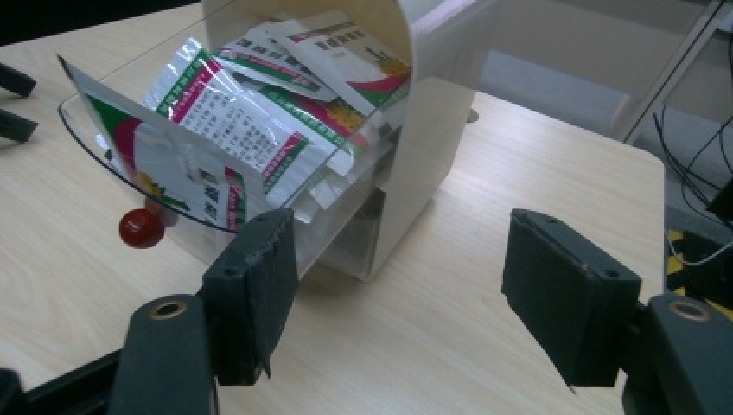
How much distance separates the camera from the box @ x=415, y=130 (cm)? 19.4 centimeters
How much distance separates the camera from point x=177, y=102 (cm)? 16.5 centimeters
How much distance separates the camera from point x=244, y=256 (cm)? 7.5 centimeters
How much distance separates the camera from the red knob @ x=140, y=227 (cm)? 15.4 centimeters
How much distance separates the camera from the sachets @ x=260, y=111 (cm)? 15.7 centimeters
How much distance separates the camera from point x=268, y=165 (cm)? 16.0 centimeters
